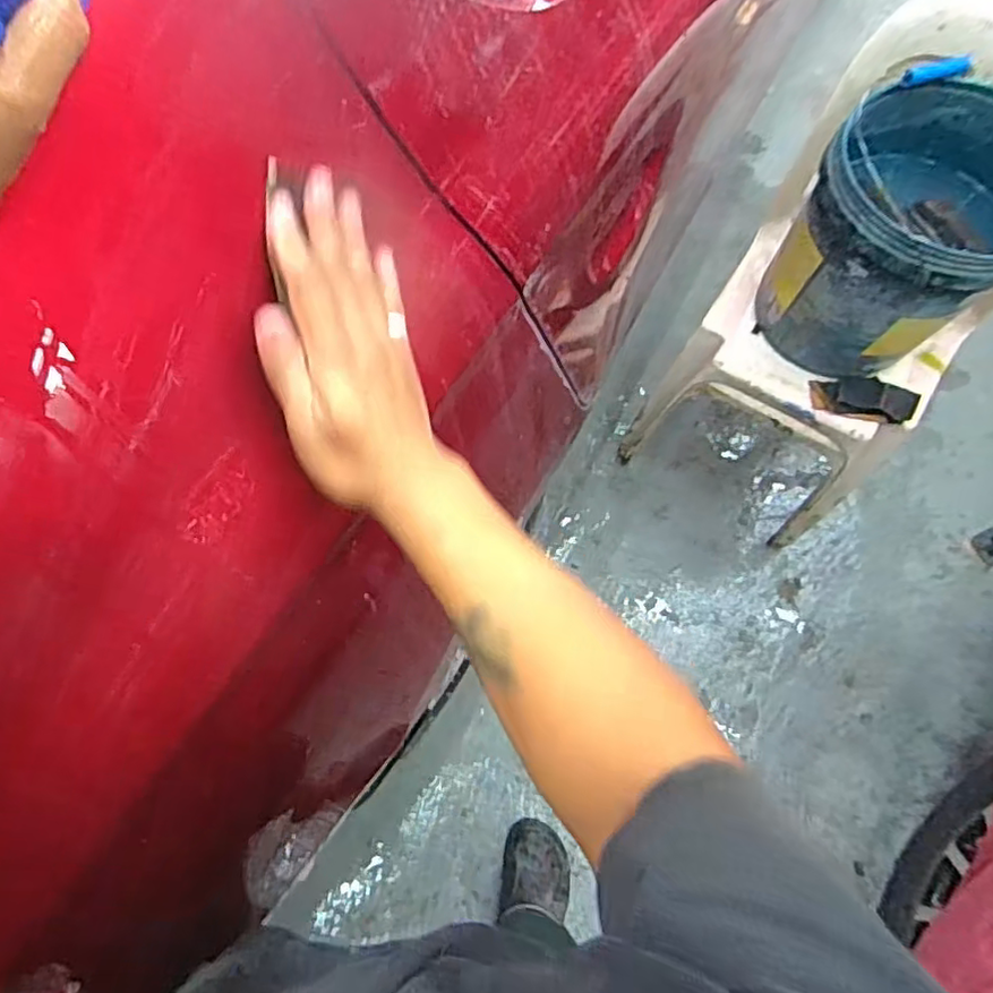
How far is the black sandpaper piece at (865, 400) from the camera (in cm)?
110.7
